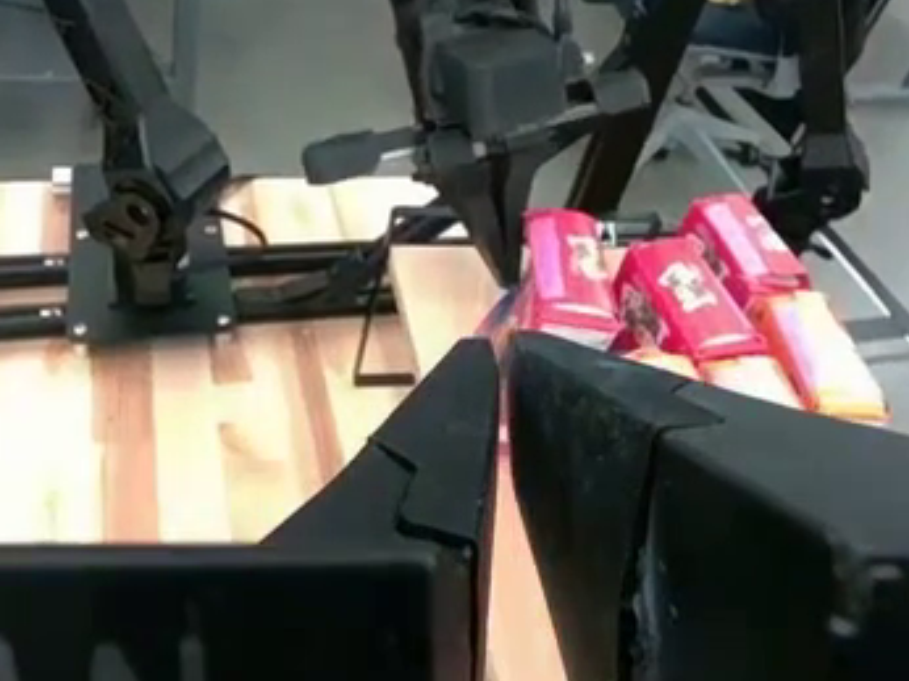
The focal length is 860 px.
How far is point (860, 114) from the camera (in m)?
3.129
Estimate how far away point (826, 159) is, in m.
0.797
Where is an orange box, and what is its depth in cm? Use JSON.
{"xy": [815, 351], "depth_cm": 40.7}
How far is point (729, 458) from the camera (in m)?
0.058
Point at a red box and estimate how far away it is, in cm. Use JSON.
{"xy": [681, 311], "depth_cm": 41.1}
